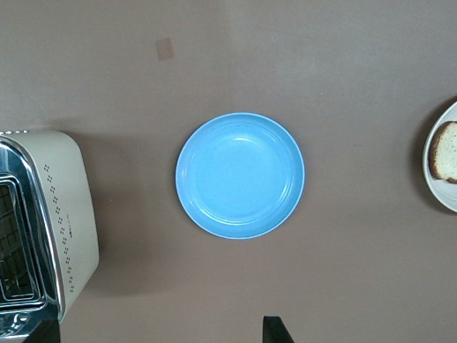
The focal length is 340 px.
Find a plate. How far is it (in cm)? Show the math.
Location: (240, 165)
Edge pixels: (176, 175), (303, 175)
Size in the image = 303 − 176 = 127 px
Physical size ≈ 19.8 cm
Depth = focal length × physical size / size in the image = 340 × 19.8 / 127 = 53.0 cm
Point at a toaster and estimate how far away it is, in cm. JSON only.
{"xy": [20, 182], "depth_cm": 37.4}
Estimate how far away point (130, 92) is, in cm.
52.7
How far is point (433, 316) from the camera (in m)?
0.595
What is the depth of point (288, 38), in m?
0.506
